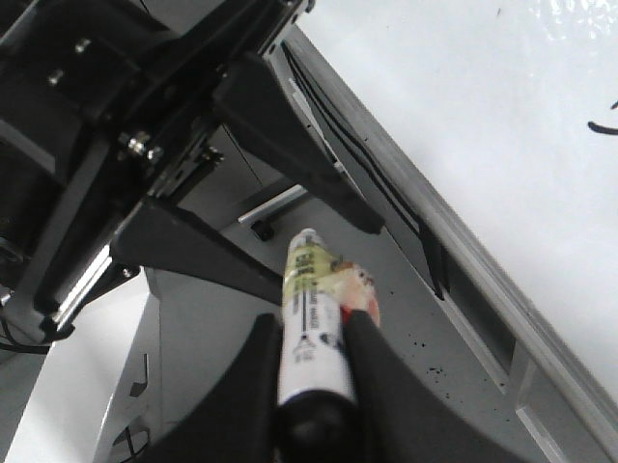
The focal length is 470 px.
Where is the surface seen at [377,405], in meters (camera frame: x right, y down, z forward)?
(0.010, 0.030, 0.077)

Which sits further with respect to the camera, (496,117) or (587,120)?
(496,117)

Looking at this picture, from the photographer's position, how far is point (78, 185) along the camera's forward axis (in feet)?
0.48

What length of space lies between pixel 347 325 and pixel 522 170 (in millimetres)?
185

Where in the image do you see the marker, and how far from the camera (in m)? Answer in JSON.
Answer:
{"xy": [311, 318], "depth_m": 0.106}

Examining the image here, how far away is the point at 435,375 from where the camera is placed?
1051 millimetres

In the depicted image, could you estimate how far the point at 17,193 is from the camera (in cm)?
16.3

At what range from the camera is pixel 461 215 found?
28.6 cm

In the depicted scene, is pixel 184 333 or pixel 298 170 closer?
pixel 298 170

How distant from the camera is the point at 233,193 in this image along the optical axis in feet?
4.31

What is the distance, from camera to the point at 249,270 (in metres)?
0.17

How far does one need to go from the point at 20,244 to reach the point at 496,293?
228 mm

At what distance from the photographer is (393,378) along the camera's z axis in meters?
0.08

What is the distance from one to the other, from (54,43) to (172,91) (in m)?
0.04

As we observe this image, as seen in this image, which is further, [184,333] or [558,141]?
[184,333]

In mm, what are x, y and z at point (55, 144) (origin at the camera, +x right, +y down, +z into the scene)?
(-73, -22, 136)

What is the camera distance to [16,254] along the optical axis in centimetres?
16.8

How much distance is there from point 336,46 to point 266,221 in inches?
40.73
